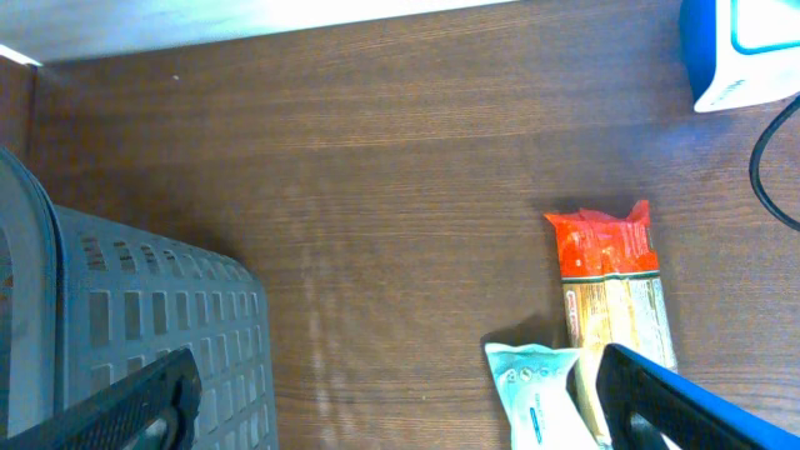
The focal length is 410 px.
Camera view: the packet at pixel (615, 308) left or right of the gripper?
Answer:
Right
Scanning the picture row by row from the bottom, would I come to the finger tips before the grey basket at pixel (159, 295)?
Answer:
Yes
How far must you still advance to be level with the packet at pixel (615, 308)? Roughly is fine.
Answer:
21 centimeters
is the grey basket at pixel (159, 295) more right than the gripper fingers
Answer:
No
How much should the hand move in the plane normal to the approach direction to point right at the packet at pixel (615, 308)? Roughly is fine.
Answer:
Right: 18 centimeters, down: 14 centimeters
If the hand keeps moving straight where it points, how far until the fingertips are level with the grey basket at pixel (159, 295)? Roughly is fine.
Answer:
14 centimeters
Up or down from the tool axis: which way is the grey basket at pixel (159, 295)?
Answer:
Down
